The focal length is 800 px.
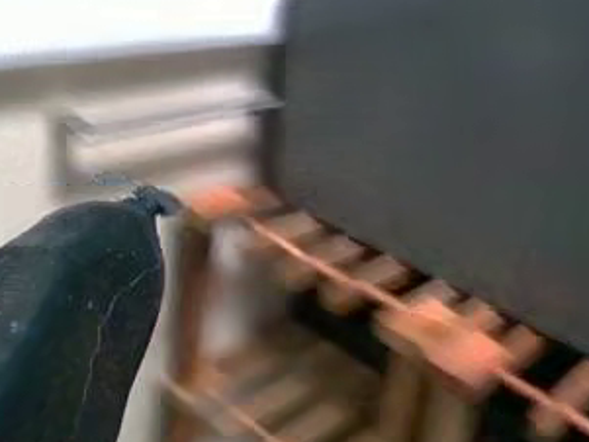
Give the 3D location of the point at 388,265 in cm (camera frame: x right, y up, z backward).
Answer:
(7.0, -3.3, -59.4)

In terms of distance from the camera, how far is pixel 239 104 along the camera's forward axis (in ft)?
2.083

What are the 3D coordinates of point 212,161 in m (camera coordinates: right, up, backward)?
(-0.065, 0.048, -0.645)

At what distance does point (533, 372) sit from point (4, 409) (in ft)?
1.638

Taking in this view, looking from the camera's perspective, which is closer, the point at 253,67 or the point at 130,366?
the point at 130,366

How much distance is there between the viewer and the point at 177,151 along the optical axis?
2.014 feet

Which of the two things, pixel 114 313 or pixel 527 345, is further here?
pixel 527 345

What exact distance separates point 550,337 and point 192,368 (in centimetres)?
31.2

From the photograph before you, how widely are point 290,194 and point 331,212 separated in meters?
0.044

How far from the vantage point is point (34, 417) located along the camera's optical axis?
0.068 metres

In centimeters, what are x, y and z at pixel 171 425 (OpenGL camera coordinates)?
(-10.6, -17.8, -72.2)

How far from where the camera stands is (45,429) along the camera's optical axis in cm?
7.0

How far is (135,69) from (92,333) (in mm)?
502

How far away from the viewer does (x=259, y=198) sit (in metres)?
0.657

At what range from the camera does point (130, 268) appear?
0.089 meters

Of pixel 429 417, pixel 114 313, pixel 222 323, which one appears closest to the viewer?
pixel 114 313

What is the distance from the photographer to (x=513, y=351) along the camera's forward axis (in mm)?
511

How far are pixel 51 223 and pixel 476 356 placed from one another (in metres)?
0.444

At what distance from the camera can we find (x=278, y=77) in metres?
0.633

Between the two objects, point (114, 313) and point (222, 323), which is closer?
point (114, 313)

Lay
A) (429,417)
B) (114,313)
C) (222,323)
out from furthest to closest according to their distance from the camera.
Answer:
(222,323), (429,417), (114,313)

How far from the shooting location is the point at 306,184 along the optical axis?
2.095 ft

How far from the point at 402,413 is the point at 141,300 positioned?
1.493 feet
